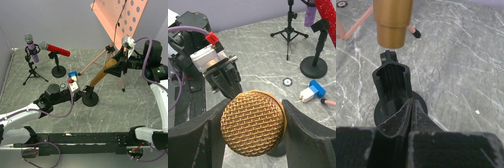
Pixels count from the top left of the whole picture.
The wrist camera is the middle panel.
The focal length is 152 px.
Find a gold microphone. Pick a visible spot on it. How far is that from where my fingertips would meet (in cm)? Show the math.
Where the fingertips would meet: at (256, 102), depth: about 14.9 cm
Gold microphone: at (253, 127), depth: about 10.2 cm
Ahead = object depth - fingertip depth = 10.2 - 14.9 = -4.7 cm
Right of the fingertips: about 0.0 cm
Down from the fingertips: about 1.1 cm
Distance = sqrt(ahead^2 + right^2 + down^2) = sqrt((-4.7)^2 + 0.0^2 + 1.1^2) = 4.8 cm
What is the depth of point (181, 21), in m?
0.299
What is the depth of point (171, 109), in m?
0.591
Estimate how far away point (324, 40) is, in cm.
49.3
